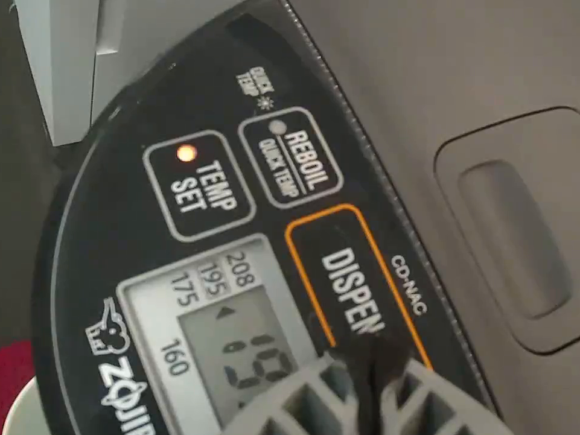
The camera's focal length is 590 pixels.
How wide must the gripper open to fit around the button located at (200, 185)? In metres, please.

A grasp on the button located at (200, 185) requires a jaw opening of about 0.019 m.

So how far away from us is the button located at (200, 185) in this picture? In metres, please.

Along the camera's viewing axis, the button located at (200, 185) is 0.127 m out.

